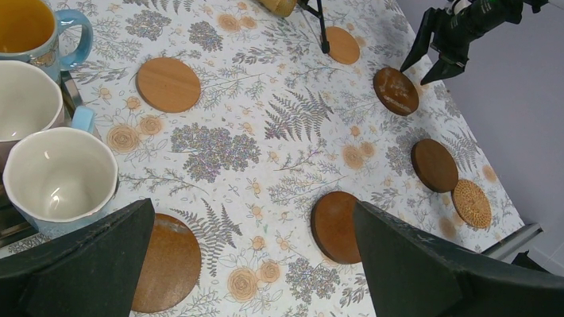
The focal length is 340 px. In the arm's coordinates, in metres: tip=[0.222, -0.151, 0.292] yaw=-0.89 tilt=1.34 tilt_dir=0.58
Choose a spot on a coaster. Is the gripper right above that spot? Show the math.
Coaster: pixel (171, 264)
Spot straight below the gripper: (155, 280)
Offset right in the picture ≈ 0.016 m
Offset up in the picture ≈ 0.018 m
Picture right, in the arm's axes = (cos(yaw), sin(yaw)) = (cos(-0.89), sin(-0.89)) = (0.629, -0.777)
Picture up, in the arm's axes = (-sin(yaw), cos(yaw)) = (0.777, 0.629)
Move = offset right × picture right + offset up × picture up = 0.016 × (0.629, -0.777) + 0.018 × (0.777, 0.629) = (0.024, -0.001) m
New position = tip + move = (0.222, -0.151) + (0.024, -0.001) = (0.246, -0.152) m
Length of the move = √(0.024² + (-0.001)²) = 0.024 m
Lined up (within 0.02 m)? 0.024 ≥ 0.02, so no
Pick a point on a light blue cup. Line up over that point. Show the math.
Light blue cup: pixel (59, 175)
Spot straight below the gripper: (155, 280)
Offset right in the picture ≈ -0.108 m
Offset up in the picture ≈ 0.081 m
Picture right, in the arm's axes = (cos(yaw), sin(yaw)) = (cos(-0.89), sin(-0.89)) = (0.629, -0.777)
Picture up, in the arm's axes = (-sin(yaw), cos(yaw)) = (0.777, 0.629)
Move = offset right × picture right + offset up × picture up = -0.108 × (0.629, -0.777) + 0.081 × (0.777, 0.629) = (-0.005, 0.135) m
New position = tip + move = (0.222, -0.151) + (-0.005, 0.135) = (0.217, -0.016) m
Length of the move = √((-0.005)² + 0.135²) = 0.135 m
Lined up already (within 0.02 m)? 0.135 ≥ 0.02, so no
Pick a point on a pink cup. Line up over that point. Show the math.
Pink cup: pixel (1, 106)
Spot straight below the gripper: (155, 280)
Offset right in the picture ≈ -0.175 m
Offset up in the picture ≈ 0.145 m
Picture right, in the arm's axes = (cos(yaw), sin(yaw)) = (cos(-0.89), sin(-0.89)) = (0.629, -0.777)
Picture up, in the arm's axes = (-sin(yaw), cos(yaw)) = (0.777, 0.629)
Move = offset right × picture right + offset up × picture up = -0.175 × (0.629, -0.777) + 0.145 × (0.777, 0.629) = (0.003, 0.227) m
New position = tip + move = (0.222, -0.151) + (0.003, 0.227) = (0.225, 0.076) m
Length of the move = √(0.003² + 0.227²) = 0.227 m
Lined up already (within 0.02 m)? 0.227 ≥ 0.02, so no
